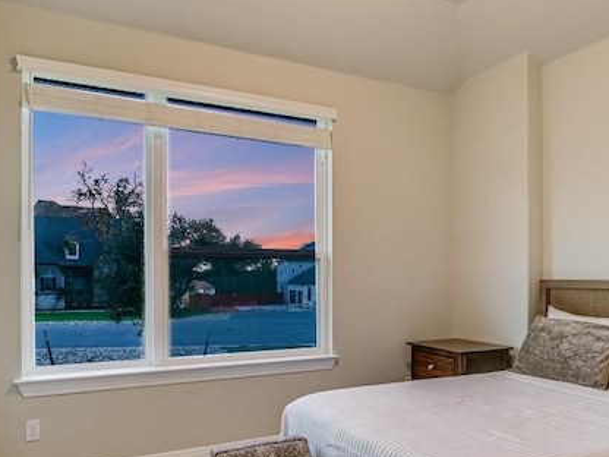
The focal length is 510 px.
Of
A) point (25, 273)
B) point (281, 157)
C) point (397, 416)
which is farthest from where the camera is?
point (281, 157)

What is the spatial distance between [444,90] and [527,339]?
83.1 inches

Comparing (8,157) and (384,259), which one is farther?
(384,259)

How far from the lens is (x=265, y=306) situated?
3515 millimetres

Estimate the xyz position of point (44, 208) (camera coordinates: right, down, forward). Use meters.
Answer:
(-1.46, -0.10, 2.99)

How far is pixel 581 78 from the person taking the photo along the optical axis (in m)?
3.29

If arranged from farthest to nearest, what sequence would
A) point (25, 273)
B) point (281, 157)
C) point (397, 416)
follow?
point (281, 157)
point (25, 273)
point (397, 416)

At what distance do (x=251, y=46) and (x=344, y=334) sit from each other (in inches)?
80.0

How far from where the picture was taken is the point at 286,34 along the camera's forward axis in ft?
11.2

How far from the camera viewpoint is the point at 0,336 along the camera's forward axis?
274cm

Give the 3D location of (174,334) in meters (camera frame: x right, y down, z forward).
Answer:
(-0.81, 0.67, 3.21)

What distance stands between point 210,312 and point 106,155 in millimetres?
1140

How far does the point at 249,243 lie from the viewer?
349 cm

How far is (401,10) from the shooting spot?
3.44m

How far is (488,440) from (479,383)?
998 mm

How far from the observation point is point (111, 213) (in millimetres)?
3142

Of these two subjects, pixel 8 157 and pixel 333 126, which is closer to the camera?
pixel 8 157

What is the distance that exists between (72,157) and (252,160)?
109 centimetres

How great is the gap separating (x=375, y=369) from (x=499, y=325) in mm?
956

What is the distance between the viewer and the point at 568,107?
3.37 m

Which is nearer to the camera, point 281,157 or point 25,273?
point 25,273

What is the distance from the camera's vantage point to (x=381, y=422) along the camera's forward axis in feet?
6.36

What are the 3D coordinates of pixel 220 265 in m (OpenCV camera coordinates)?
(-0.55, 0.25, 3.39)
